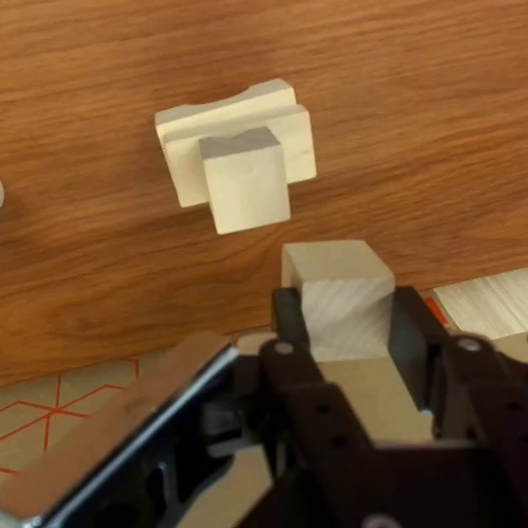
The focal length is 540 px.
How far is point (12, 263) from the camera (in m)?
0.273
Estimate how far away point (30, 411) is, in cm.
30.3
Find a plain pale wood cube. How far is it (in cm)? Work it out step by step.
Position in the image: (336, 272)
Endpoints: (301, 302), (392, 297)
Apparent size = √((392 - 301)² + (302 - 297)²) = 91 px
True size ≈ 2.8 cm
Distance = focal length · true size / apparent size = 540 · 2.8 / 91 = 16.6 cm
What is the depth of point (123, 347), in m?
0.307
